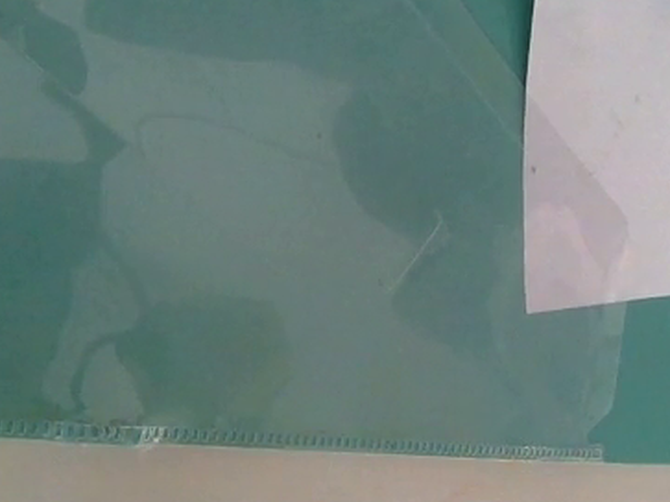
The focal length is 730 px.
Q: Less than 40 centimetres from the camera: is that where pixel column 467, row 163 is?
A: Yes.
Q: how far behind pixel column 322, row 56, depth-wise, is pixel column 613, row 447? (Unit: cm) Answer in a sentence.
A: Pixel column 613, row 447 is more remote from the camera than pixel column 322, row 56 by 4.1 centimetres.
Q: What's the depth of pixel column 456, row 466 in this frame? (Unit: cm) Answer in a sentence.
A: The distance from the camera to pixel column 456, row 466 is 17.7 centimetres.
